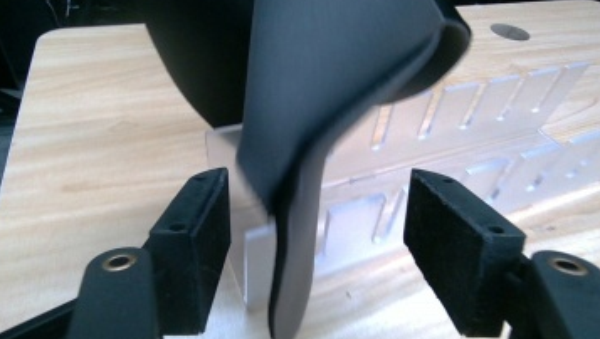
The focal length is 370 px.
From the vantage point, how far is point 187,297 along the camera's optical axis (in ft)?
0.255

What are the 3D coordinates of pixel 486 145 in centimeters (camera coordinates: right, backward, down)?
(19.5, -39.1, -2.5)

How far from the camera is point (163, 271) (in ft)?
0.247

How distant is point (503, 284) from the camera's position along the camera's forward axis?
7.8 centimetres

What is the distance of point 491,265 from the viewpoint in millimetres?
77

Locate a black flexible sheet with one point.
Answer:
[323, 101]

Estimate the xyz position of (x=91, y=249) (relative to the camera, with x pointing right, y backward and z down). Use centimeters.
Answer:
(-14.8, -25.1, 5.7)

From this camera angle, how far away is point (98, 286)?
2.37 inches

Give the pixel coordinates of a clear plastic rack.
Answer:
[473, 135]

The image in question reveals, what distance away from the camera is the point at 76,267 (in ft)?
0.777

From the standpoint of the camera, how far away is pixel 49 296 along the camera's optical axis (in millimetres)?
216

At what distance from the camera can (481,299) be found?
0.259 ft
